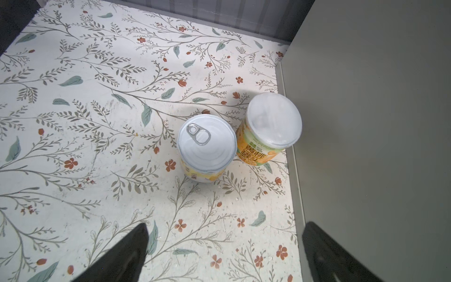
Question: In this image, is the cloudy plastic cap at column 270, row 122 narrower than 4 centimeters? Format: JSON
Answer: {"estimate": false}

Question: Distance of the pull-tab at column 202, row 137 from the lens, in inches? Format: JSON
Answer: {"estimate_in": 7.9}

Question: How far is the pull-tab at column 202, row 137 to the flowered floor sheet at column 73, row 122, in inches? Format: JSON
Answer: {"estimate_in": 8.0}

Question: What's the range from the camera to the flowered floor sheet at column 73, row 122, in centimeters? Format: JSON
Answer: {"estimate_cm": 23.5}

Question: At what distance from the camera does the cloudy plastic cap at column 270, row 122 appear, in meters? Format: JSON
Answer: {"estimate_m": 0.200}

